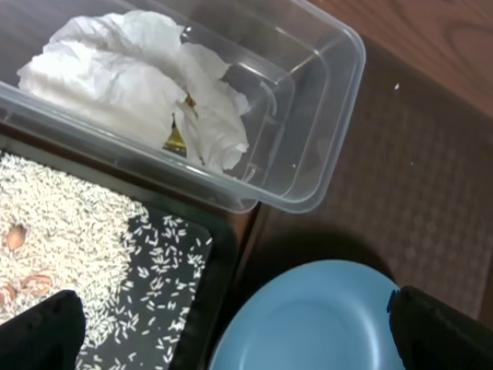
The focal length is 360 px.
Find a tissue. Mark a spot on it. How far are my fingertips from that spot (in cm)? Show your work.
Where the fingertips would meet: pixel (231, 308), depth: about 9.5 cm
Tissue: pixel (116, 70), depth: about 22.1 cm
Forward = object depth - fingertip depth = 22.1 - 9.5 = 12.6 cm
Right of the fingertips: about -7.3 cm
Down from the fingertips: about -10.3 cm
Straight-line distance = sqrt(forward^2 + right^2 + down^2) = sqrt(12.6^2 + (-7.3)^2 + (-10.3)^2) = 17.8 cm
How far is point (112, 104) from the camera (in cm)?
22.1
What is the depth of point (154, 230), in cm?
28.5
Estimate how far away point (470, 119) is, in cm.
40.9
